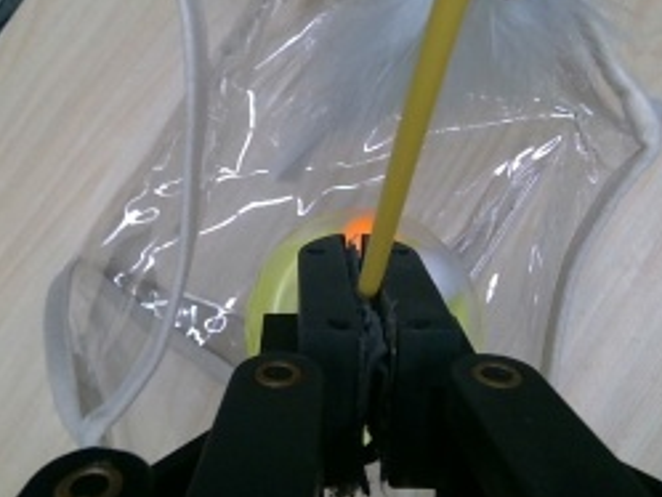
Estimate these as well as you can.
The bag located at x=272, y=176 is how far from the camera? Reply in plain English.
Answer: 34.8 cm, roughly.
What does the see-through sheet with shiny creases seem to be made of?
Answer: It seems to be made of clear plastic.
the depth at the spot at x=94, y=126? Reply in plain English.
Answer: The spot at x=94, y=126 sits about 35.9 cm away.
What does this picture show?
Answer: A black gripper holds a thin yellow stick above a clear bag with pale edging, with a round yellowish object behind the jaws and something pale and fluffy near the top.
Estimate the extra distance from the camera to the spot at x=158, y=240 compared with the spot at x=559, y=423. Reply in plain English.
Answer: 28.2 cm more distance.
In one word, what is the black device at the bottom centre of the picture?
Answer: Gripper
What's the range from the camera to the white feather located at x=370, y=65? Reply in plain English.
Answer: Depth: 34.5 cm.
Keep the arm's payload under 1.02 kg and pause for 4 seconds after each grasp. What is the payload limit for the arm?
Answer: 1.02 kg
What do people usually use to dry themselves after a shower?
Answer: A towel
